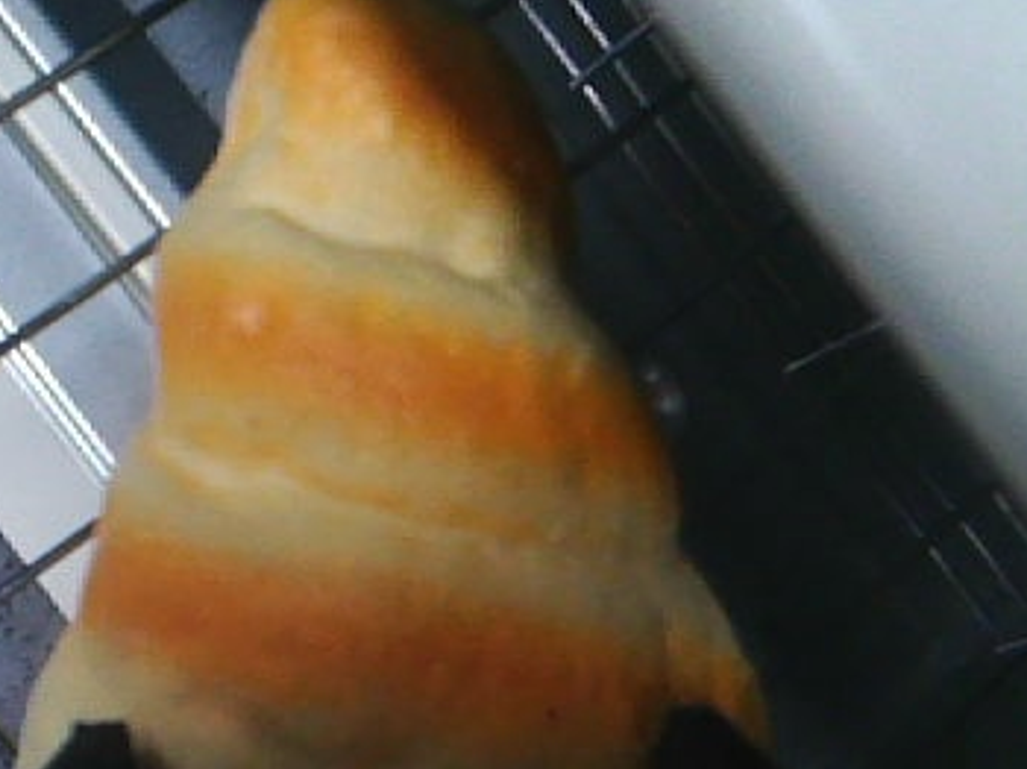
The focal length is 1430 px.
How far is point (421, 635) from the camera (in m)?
0.108
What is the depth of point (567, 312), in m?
0.123
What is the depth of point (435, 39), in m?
0.129
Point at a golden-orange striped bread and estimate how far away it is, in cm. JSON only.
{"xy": [391, 626], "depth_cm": 10.7}
